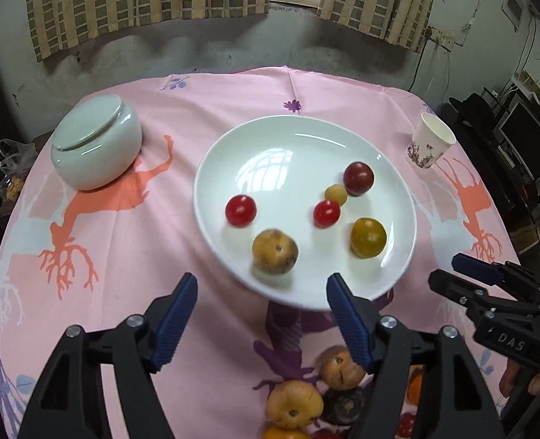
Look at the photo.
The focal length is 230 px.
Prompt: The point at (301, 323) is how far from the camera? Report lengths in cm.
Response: 20 cm

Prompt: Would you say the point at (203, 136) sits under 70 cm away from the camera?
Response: Yes

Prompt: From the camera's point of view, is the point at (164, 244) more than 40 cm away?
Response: No

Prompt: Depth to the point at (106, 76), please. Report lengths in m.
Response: 0.62 m

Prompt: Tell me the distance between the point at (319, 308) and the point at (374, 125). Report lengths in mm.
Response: 337 mm

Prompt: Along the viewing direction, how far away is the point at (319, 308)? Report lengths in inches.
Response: 7 in

